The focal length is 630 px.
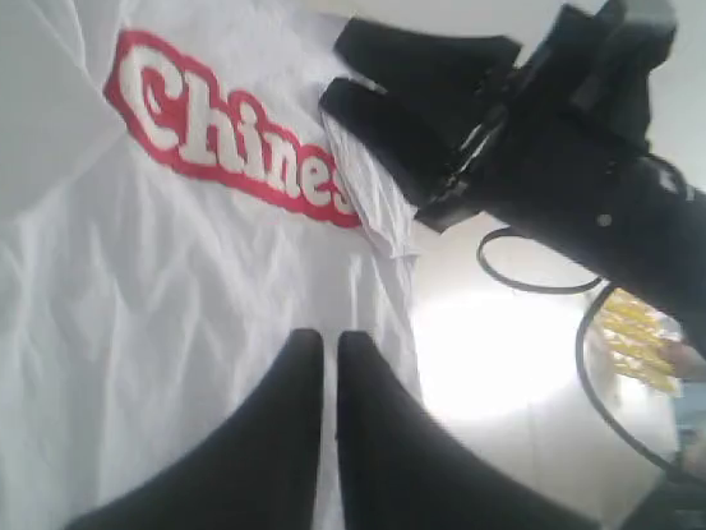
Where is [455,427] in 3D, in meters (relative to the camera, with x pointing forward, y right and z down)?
(0.662, 0.105, 0.167)

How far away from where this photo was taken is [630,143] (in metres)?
0.23

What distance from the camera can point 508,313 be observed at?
858mm

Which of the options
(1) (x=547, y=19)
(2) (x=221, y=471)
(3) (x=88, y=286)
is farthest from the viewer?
(1) (x=547, y=19)

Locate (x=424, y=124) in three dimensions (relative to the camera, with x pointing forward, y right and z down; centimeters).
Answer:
(26.3, 3.0, -5.9)

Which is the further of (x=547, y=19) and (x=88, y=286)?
(x=547, y=19)

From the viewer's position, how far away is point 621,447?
118.0 centimetres

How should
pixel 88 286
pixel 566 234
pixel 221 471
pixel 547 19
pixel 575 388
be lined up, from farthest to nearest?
pixel 575 388, pixel 547 19, pixel 88 286, pixel 566 234, pixel 221 471

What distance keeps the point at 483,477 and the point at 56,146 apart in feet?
1.02

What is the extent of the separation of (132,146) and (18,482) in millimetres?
182

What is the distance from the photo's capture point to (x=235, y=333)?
1.351ft

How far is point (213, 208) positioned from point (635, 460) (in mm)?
1115

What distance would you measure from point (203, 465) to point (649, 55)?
187 millimetres

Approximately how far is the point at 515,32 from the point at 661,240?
554mm

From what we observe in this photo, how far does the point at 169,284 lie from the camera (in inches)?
14.60

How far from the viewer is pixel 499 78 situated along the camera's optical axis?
0.797 feet

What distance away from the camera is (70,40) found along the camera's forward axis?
344 mm

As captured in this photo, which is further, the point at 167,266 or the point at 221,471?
the point at 167,266

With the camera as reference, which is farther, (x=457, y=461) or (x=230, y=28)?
(x=230, y=28)

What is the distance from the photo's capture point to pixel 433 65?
250 millimetres

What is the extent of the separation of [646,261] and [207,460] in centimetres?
22.5

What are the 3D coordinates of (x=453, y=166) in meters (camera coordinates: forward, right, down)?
(0.260, 0.042, -0.041)

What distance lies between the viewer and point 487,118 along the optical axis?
9.72 inches
